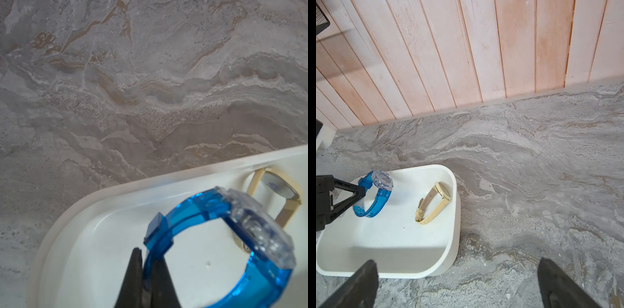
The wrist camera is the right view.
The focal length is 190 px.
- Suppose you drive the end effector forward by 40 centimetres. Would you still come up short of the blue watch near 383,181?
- No
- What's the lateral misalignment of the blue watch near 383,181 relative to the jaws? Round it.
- Left by 14 centimetres
